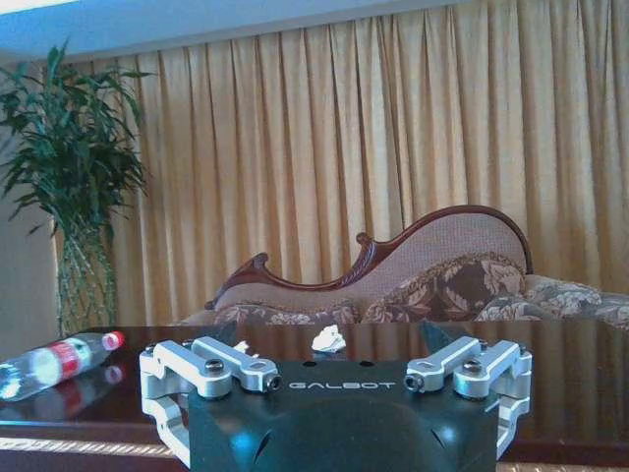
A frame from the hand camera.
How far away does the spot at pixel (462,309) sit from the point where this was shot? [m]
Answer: 1.629 m
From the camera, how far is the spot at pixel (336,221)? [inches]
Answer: 100.8 in
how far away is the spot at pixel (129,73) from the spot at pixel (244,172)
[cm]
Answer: 90.0 cm
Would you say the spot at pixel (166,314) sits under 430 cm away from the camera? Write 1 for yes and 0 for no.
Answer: 1
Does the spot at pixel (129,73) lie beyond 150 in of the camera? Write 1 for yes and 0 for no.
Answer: 0
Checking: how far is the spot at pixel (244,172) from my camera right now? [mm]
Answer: 2668 mm
